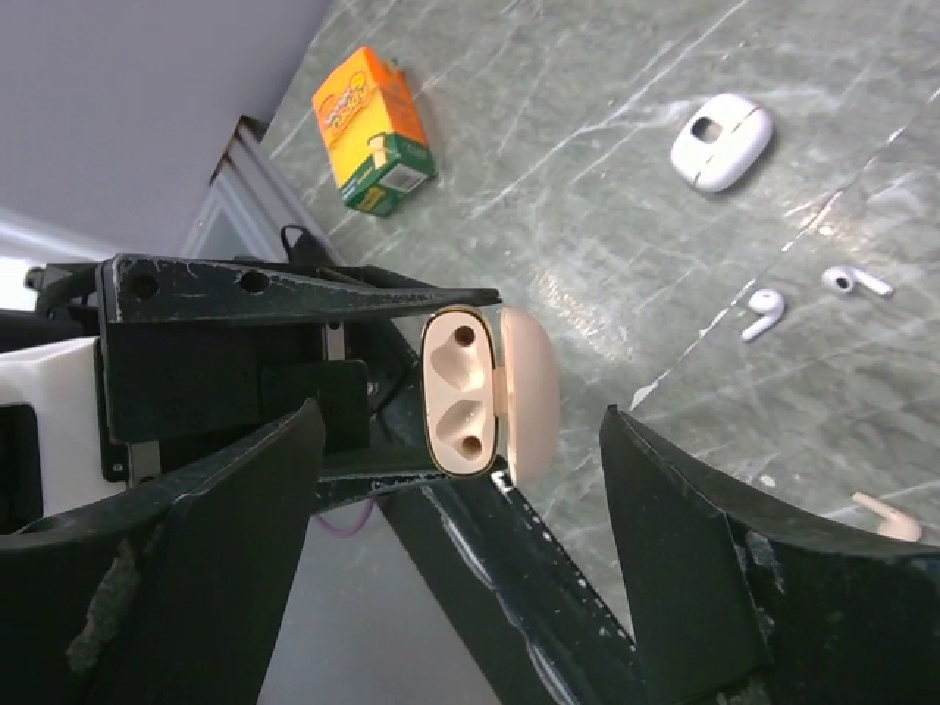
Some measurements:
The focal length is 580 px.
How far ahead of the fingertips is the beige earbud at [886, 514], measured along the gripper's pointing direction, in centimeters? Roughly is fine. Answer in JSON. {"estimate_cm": 4}
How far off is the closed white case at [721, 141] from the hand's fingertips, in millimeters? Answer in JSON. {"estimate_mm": 264}
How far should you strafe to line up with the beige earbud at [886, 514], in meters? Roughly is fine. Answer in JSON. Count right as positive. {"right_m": 0.21}
